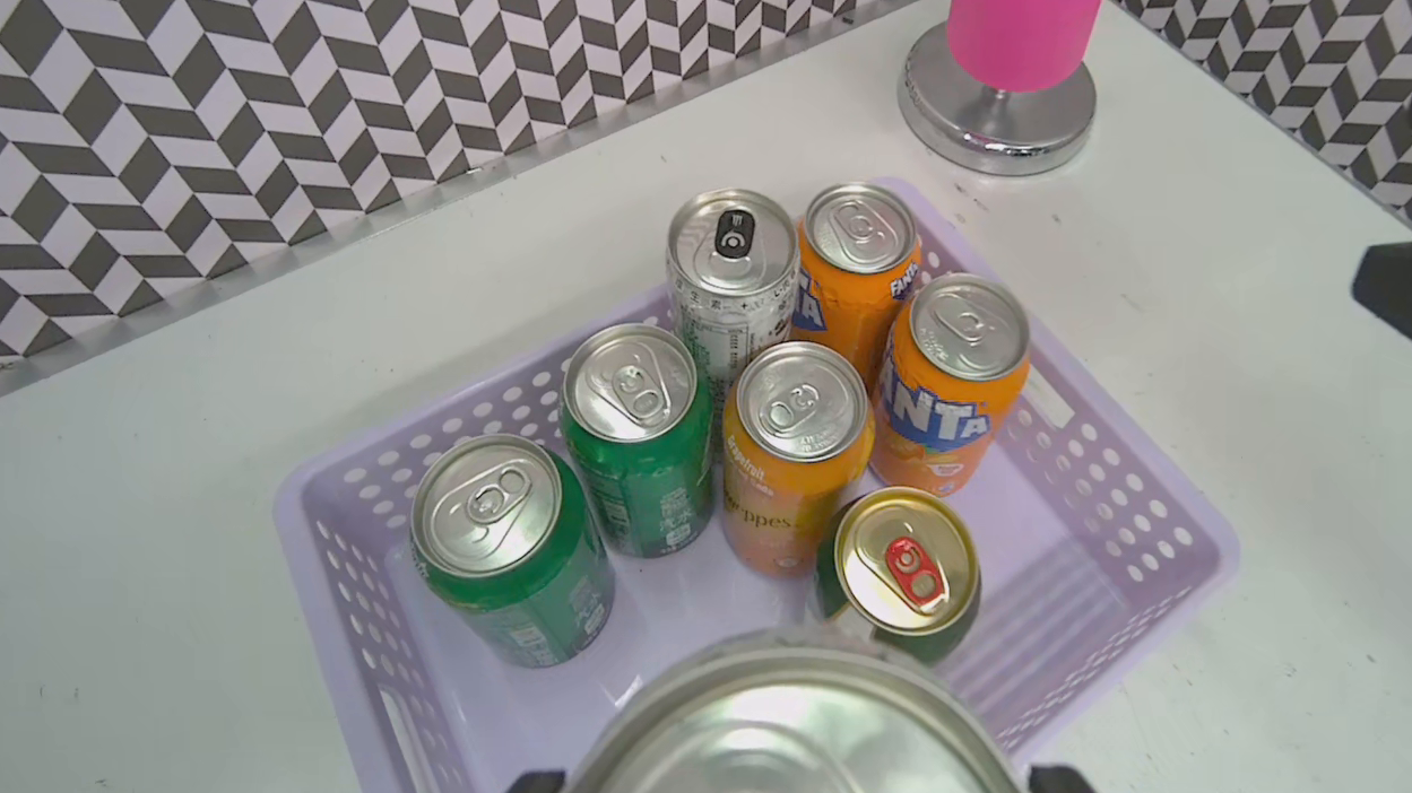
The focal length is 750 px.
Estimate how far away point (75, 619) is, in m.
0.371
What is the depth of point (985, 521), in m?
0.420
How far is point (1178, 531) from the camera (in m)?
0.351
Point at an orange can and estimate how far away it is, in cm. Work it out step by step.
Position in the image: (956, 354)
Edge pixels: (882, 366), (1013, 402)
Size in pixels = √((1013 - 882)² + (402 - 366)²) = 136 px
True size ≈ 5.9 cm
Depth = focal length × true size / size in pixels = 750 × 5.9 / 136 = 32.5 cm
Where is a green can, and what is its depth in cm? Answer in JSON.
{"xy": [504, 542], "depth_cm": 28.1}
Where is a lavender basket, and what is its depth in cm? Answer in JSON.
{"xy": [1107, 547], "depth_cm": 39.8}
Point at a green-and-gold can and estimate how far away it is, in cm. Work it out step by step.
Position in the image: (895, 560)
Edge pixels: (826, 538), (979, 598)
Size in pixels = √((979 - 826)² + (598 - 538)²) = 164 px
True size ≈ 5.9 cm
Depth = focal length × true size / size in pixels = 750 × 5.9 / 164 = 27.0 cm
